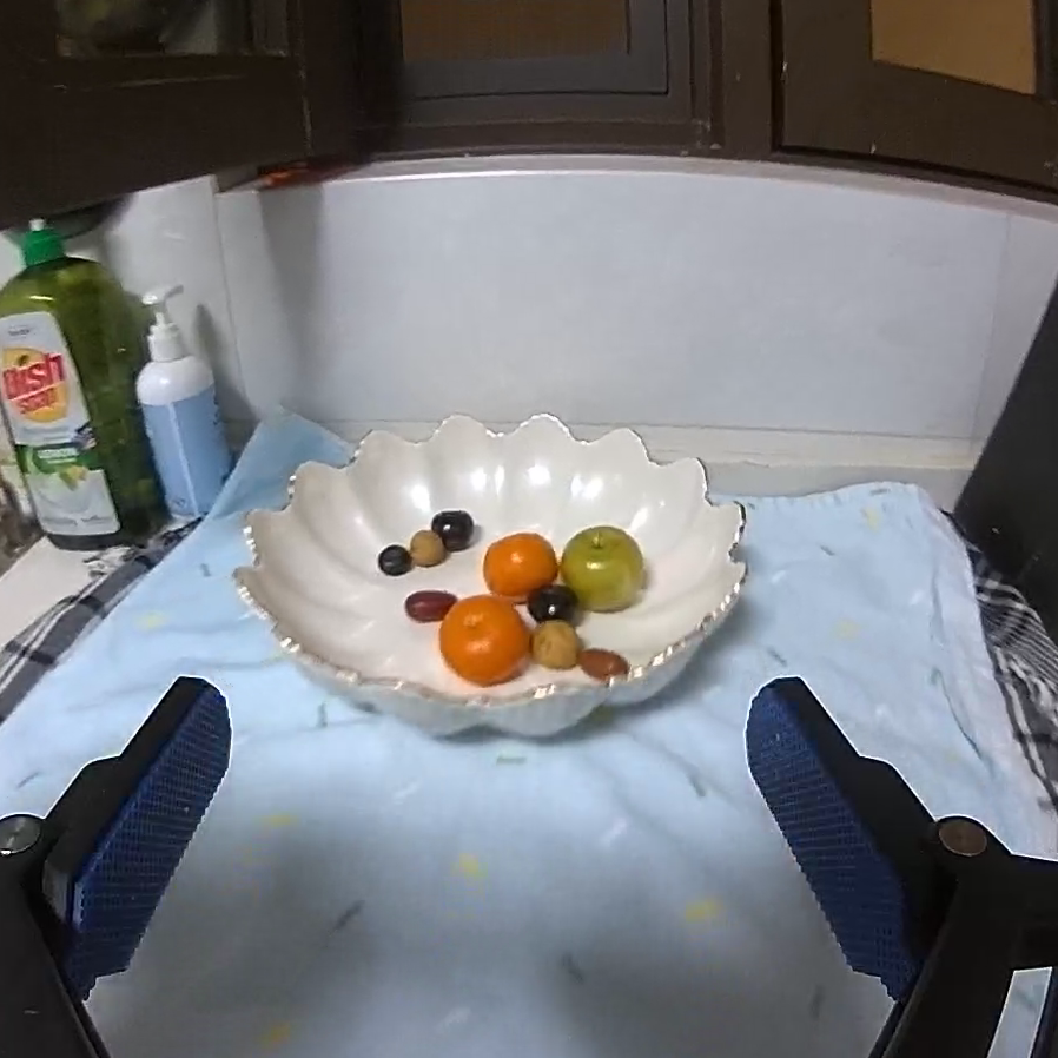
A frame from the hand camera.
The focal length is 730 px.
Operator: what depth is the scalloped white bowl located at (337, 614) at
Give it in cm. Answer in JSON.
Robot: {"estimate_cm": 42.1}
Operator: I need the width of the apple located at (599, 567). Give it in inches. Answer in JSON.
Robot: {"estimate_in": 1.9}
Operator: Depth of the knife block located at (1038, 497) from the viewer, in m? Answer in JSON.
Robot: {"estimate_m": 0.364}
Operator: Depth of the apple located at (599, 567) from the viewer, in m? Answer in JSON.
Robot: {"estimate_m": 0.401}
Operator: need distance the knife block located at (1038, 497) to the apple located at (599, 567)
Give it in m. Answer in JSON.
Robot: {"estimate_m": 0.291}
